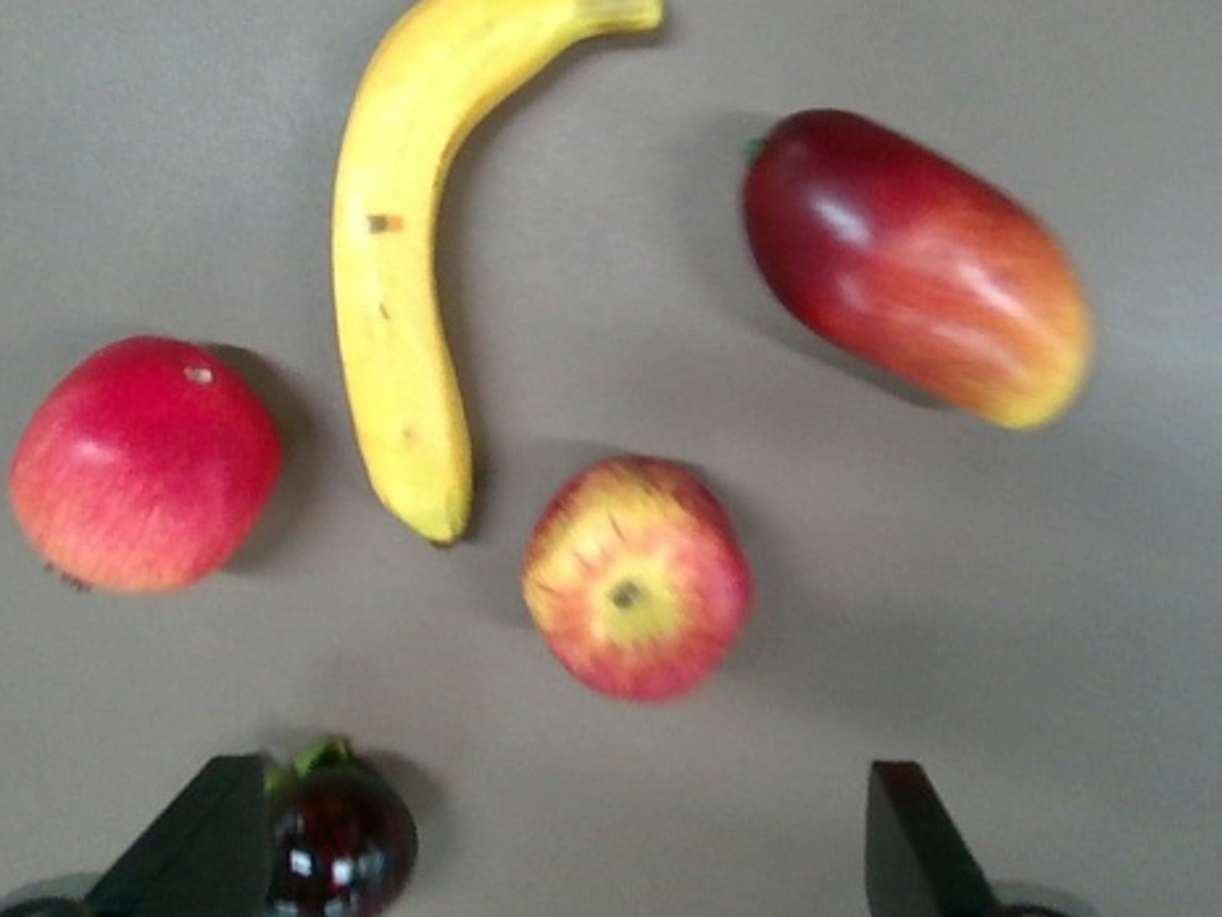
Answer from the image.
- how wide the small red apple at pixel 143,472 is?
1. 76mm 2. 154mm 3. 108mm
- 1
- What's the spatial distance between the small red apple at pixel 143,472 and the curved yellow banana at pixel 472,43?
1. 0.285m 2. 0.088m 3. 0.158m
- 3
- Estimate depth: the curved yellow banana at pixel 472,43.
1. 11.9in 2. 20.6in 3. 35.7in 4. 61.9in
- 1
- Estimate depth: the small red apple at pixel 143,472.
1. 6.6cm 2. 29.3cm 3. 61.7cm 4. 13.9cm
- 2
